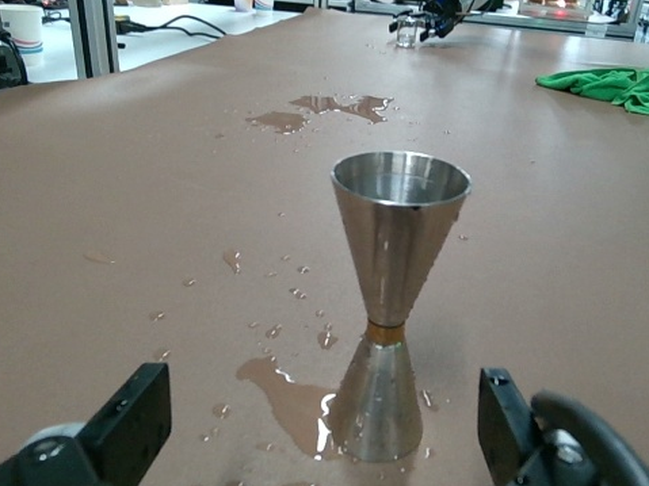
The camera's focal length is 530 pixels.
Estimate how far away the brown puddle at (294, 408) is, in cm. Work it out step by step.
Actual span: about 2.5 cm
Edges: (278, 423), (319, 387)
Span in pixels = sqrt((319 - 278)^2 + (423 - 387)^2) = 55 px
Distance from the camera = focal length * actual span / span in pixels = 530 * 2.5 / 55 = 24.1 cm
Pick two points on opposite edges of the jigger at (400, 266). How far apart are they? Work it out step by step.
Actual span: about 12.3 cm
Edges: (397, 458), (402, 152)
Span in pixels = sqrt((402 - 397)^2 + (458 - 152)^2) = 306 px
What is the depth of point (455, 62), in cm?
106.2
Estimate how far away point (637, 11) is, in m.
2.146
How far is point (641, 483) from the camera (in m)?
0.090
